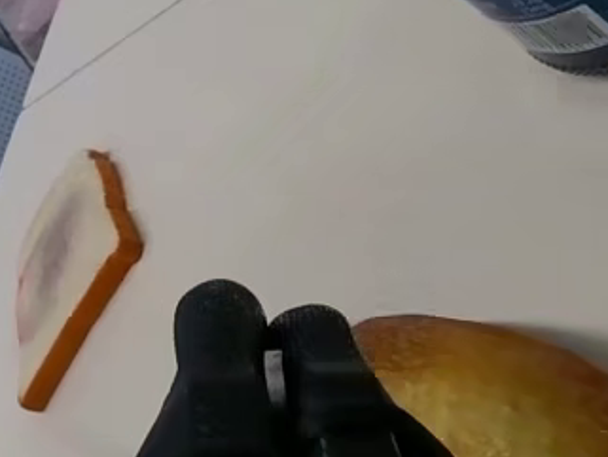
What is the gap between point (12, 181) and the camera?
607mm

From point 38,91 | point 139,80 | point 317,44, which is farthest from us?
point 38,91

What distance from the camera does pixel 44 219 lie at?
0.43 metres

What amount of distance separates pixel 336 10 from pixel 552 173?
12.9cm

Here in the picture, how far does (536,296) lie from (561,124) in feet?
0.13

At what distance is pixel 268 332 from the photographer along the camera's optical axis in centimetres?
9.5

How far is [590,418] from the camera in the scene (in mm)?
124

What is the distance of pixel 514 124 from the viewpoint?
186 millimetres

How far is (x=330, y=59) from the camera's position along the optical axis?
0.27 m

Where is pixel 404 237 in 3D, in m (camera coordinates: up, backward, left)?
(-0.003, -0.199, -0.025)

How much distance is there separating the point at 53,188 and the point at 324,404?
0.40 m

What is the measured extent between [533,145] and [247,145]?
0.436ft

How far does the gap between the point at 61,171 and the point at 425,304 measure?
1.199 feet

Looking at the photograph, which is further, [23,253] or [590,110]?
[23,253]

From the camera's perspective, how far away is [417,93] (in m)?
0.22

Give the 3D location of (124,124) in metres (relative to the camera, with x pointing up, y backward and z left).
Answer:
(0.059, -0.420, 0.102)

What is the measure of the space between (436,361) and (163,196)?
21.5cm

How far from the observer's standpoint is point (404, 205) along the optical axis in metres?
0.20

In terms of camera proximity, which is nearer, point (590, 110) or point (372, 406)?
point (372, 406)

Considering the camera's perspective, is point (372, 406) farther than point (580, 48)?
No

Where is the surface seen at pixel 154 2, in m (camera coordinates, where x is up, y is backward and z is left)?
(0.137, -0.456, 0.091)

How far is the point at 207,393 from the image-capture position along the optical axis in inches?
2.88

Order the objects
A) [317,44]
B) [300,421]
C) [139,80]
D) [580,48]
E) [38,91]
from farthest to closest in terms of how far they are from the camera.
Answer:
1. [38,91]
2. [139,80]
3. [317,44]
4. [580,48]
5. [300,421]
